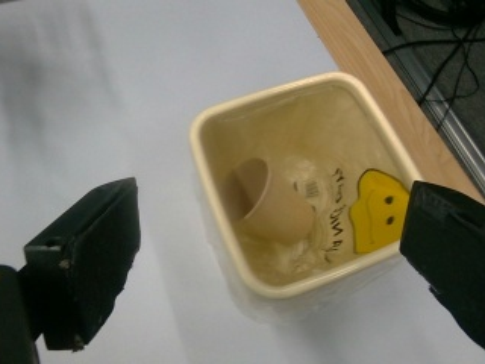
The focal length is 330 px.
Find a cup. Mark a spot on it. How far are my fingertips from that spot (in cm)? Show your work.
Where the fingertips would meet: pixel (263, 201), depth ≈ 11.2 cm
Cup: pixel (267, 208), depth ≈ 29.9 cm
Forward = object depth - fingertip depth = 29.9 - 11.2 = 18.7 cm
Right of the fingertips ≈ 1.8 cm
Down from the fingertips ≈ 1.8 cm
Straight-line distance = √(forward² + right² + down²) = √(18.7² + 1.8² + 1.8²) = 18.9 cm
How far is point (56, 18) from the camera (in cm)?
47.2
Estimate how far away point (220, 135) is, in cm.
28.3
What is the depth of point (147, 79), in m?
0.445
